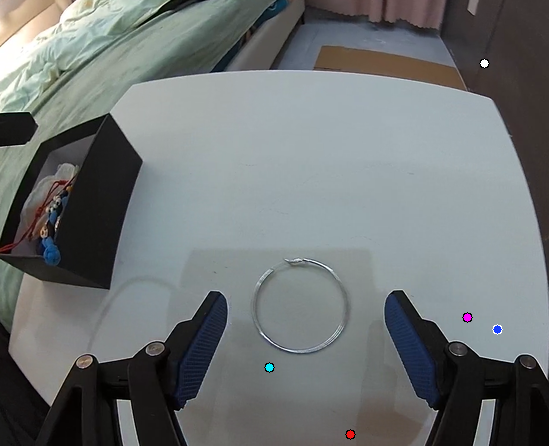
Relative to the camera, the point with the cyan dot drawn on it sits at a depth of 4.7 in.
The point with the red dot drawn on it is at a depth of 3.8 in.
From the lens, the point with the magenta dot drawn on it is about 4.3 in away.
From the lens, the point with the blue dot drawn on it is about 3.9 in away.
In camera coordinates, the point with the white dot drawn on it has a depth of 24.6 in.
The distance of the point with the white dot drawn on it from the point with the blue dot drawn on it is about 42.1 in.
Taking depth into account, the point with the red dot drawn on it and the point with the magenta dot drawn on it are 3.5 in apart.
